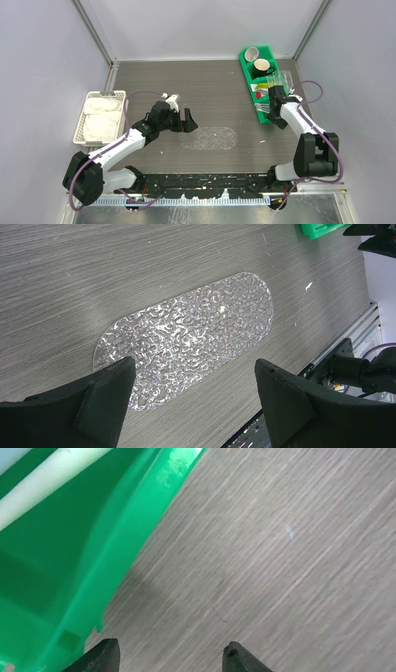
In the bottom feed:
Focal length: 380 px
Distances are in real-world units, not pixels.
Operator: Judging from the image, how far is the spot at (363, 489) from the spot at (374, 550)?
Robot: 3.5 cm
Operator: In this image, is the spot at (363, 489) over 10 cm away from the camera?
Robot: yes
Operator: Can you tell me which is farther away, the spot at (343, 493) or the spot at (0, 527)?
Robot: the spot at (343, 493)
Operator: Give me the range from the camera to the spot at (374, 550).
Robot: 22.3 cm
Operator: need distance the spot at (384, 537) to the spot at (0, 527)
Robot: 19.7 cm
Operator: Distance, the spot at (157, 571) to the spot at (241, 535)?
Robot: 4.8 cm
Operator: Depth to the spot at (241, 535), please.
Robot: 20.6 cm
